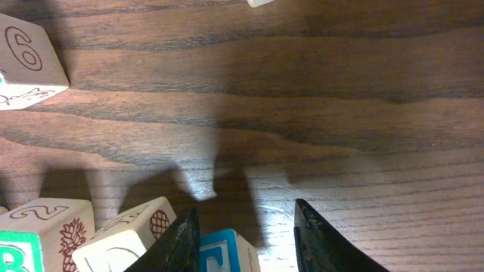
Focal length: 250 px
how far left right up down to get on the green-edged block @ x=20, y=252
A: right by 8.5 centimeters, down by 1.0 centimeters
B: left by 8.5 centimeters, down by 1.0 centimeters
B
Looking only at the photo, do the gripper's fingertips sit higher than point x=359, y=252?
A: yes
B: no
A
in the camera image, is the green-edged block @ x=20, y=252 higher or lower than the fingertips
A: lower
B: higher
A
